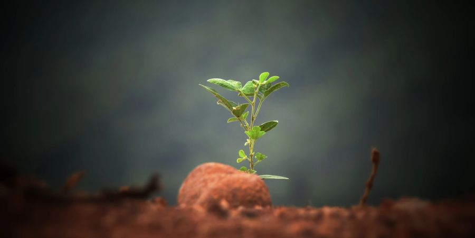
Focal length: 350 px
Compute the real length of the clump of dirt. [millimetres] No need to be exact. 52 millimetres
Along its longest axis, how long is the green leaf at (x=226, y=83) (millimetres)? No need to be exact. 27 millimetres
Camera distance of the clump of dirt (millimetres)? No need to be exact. 202 millimetres
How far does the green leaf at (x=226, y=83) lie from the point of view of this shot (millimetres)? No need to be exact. 286 millimetres
